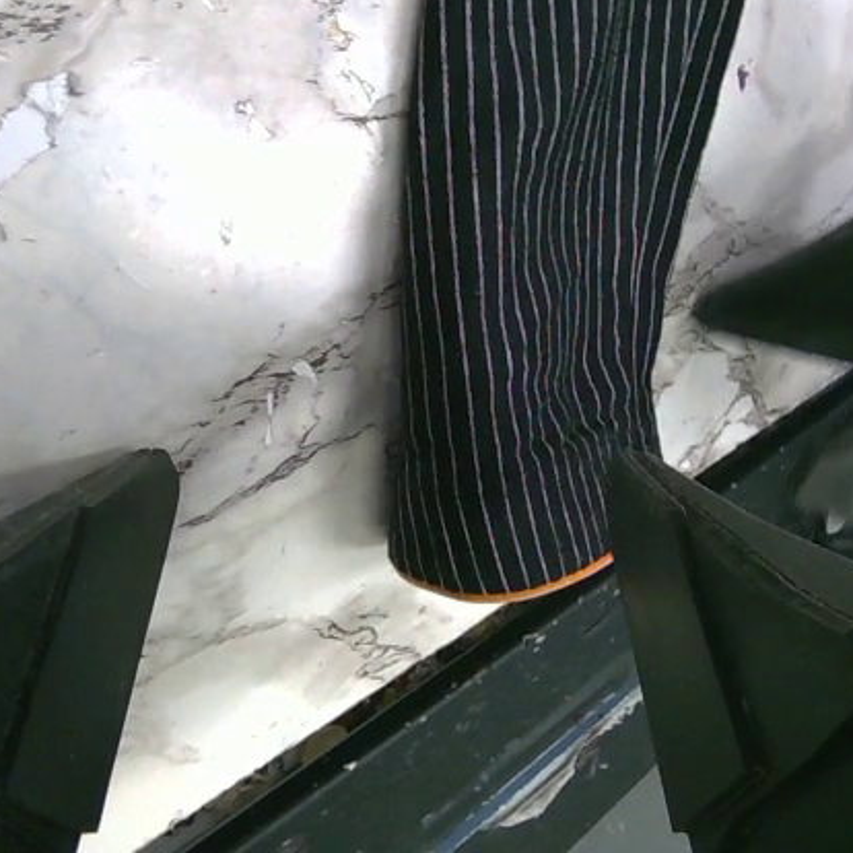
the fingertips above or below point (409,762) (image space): Above.
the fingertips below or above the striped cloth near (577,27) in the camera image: Below.
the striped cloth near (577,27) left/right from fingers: 4.1 centimeters right.
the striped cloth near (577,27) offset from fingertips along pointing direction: 8.9 centimeters.
